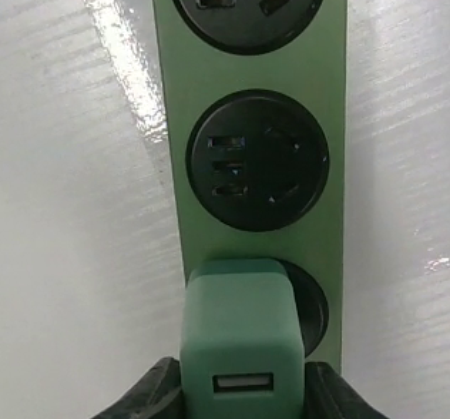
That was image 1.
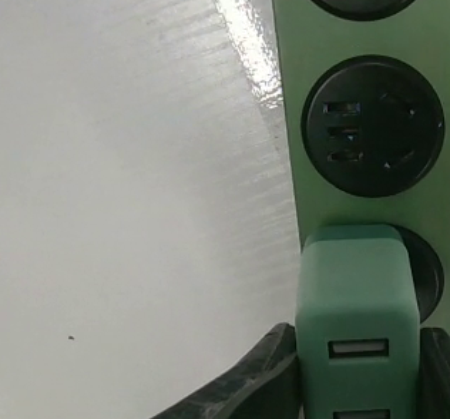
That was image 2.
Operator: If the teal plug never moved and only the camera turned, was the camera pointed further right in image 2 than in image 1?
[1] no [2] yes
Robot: 1
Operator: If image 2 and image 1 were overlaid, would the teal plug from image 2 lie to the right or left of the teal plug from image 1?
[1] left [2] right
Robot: 2
